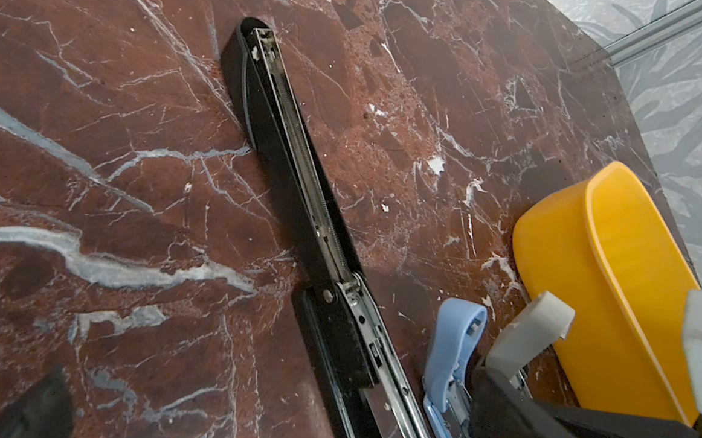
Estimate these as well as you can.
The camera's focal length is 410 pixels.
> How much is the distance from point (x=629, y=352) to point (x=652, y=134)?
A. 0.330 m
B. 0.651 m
B
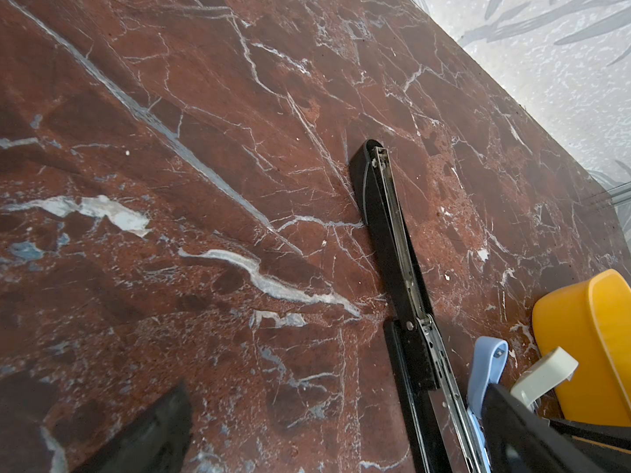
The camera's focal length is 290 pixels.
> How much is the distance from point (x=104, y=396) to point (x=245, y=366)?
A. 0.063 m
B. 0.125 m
A
